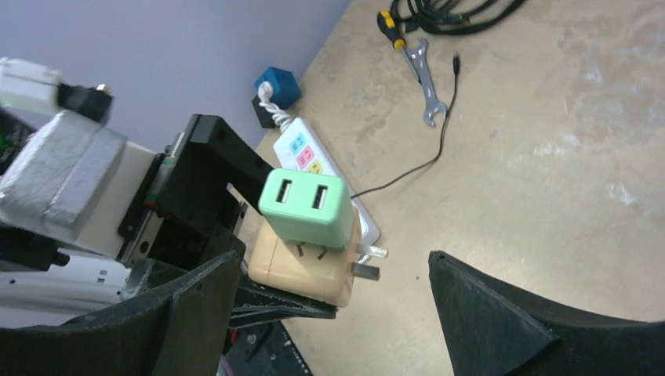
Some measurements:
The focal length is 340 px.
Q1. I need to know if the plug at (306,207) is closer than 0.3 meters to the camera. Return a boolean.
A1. true

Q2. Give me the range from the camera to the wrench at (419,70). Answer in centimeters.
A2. ~50.5 centimeters

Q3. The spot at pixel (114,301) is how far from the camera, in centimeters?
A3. ~43.5 centimeters

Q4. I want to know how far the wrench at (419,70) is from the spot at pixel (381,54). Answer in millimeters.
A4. ~111 millimeters

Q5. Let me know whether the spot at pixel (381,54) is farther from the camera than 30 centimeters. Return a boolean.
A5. true

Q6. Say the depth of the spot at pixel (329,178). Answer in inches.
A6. ~6.4 inches

